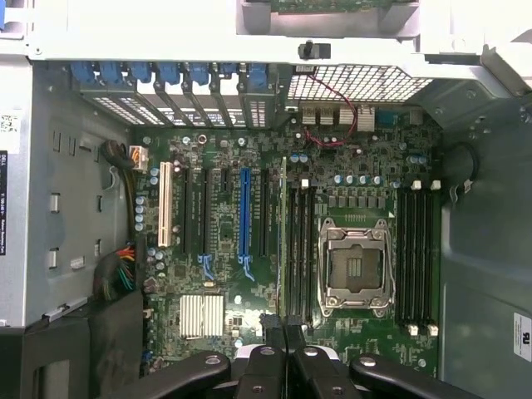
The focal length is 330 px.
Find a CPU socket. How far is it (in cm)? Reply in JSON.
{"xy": [355, 273], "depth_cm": 33.9}
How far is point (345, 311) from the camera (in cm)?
34.1
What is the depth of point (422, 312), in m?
0.340
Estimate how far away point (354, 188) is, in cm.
34.3
